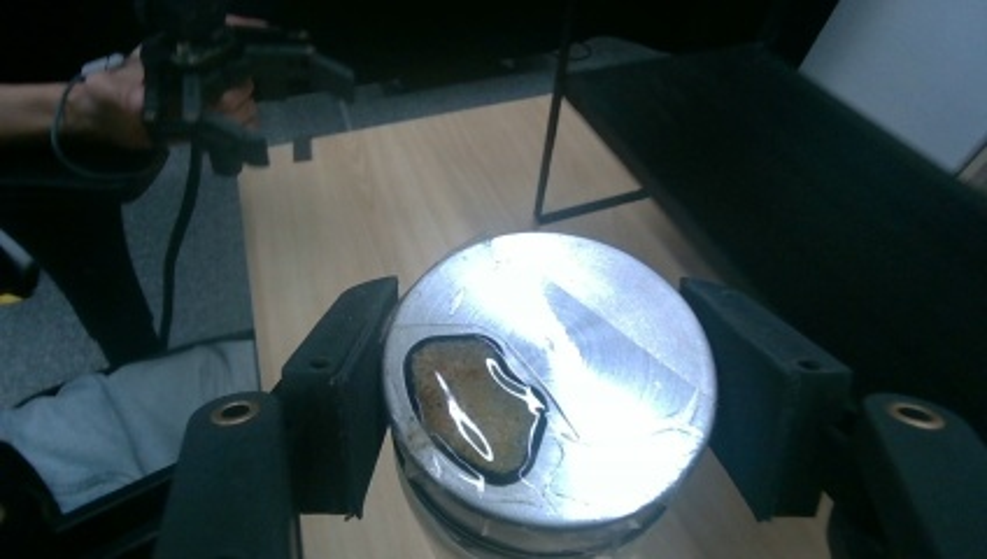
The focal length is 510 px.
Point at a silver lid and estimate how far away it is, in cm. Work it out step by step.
Location: (550, 376)
Edges: (385, 393), (713, 393)
Apparent size = 713 - 385 = 328 px
Physical size ≈ 5.2 cm
Distance from the camera = focal length · physical size / apparent size = 510 · 5.2 / 328 = 8.1 cm
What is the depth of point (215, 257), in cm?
141.2
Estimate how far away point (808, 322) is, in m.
0.322
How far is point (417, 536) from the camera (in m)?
0.421
